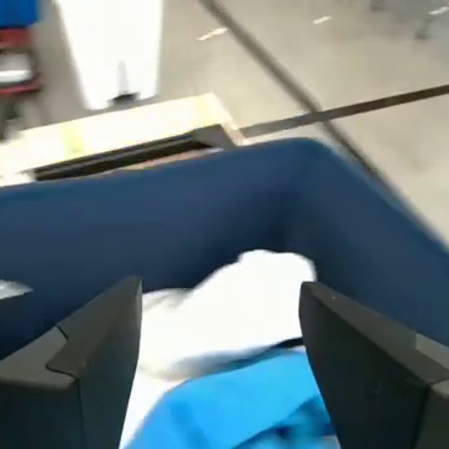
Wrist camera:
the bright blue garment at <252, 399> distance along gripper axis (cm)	4.9
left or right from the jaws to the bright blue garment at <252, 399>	right
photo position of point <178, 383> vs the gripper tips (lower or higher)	lower
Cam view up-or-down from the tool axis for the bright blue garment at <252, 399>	down
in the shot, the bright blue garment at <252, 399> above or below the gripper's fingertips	below
